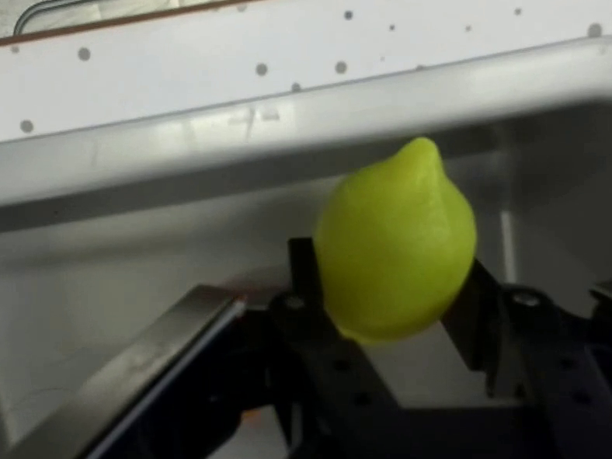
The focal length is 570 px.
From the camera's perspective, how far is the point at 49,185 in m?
0.146

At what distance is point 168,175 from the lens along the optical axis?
0.149 meters

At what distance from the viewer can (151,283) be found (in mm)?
205

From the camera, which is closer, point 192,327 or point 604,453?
point 604,453

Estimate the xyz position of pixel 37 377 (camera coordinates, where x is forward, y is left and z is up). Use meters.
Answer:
(0.215, 0.102, -0.056)

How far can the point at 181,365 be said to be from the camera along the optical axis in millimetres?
101

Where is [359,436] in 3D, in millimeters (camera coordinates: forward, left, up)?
(77, -7, -27)

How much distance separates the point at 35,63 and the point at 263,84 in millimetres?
57

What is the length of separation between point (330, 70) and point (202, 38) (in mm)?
32

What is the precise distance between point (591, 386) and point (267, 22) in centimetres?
10.0

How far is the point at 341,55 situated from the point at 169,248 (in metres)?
0.101

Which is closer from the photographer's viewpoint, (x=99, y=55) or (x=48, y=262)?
(x=99, y=55)

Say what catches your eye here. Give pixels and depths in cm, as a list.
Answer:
- lemon toy [398, 221]: 13.5 cm
- sink [223, 137]: 14.3 cm

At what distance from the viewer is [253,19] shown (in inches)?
5.26

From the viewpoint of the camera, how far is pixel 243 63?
137 millimetres

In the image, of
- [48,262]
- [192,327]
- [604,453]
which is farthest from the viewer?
[48,262]

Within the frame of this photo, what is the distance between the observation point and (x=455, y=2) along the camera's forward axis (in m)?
0.128

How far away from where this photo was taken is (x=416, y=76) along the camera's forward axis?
0.437 feet
